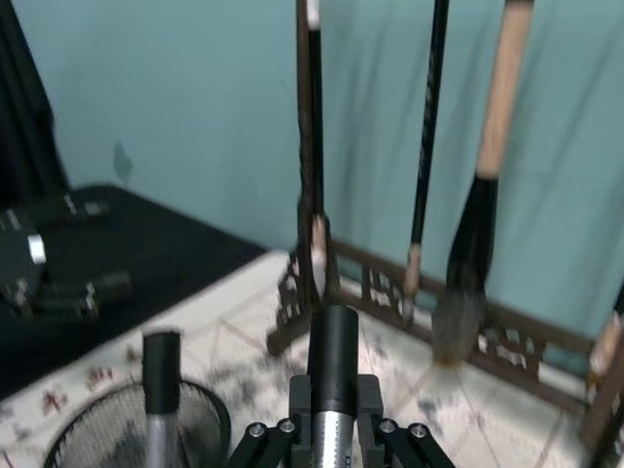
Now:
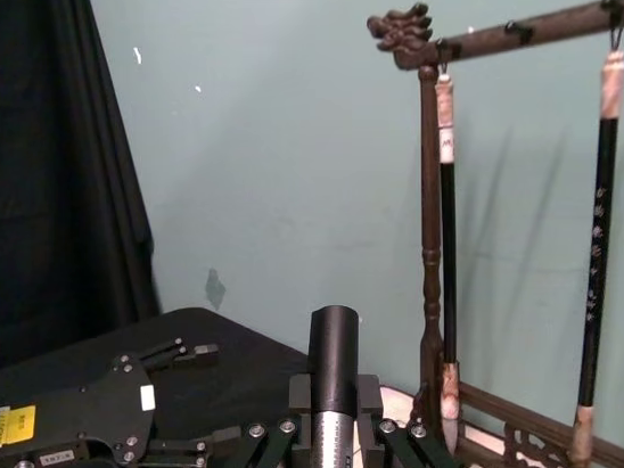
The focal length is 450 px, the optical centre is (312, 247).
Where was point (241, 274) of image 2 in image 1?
[147, 146]
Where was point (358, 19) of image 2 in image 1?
out of view
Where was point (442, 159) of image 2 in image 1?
[309, 27]
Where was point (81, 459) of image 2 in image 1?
out of view
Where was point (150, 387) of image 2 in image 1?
[38, 238]
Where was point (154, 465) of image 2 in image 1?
[48, 307]
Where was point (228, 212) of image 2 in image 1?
[128, 79]
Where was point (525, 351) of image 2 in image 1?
[396, 214]
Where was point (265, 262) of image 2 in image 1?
[170, 133]
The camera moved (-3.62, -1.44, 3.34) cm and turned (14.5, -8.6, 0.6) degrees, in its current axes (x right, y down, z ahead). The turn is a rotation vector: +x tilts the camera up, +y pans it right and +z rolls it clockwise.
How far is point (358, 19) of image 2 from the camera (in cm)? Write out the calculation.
Match in image 1: out of view, so can't triangulate
Depth by eye ~ 42.8 cm
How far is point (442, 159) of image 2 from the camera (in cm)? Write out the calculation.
Match in image 1: (309, 27)
Lens distortion: small
Corrected for the turn = (309, 27) rotated by (-14.5, 8.6, -0.6) degrees = (373, 153)
Parallax in x = 373 - 442 = -69 px
Pixels from centre = 373 - 312 = 61 px
Depth = (focal length * move right - pixels from centre * move ahead) / parallax = (450 * (-3.62) - 61 * 3.34) / (-69) = (-1629 - 203.74) / (-69) = -1832.74 / (-69) = 26.6 cm
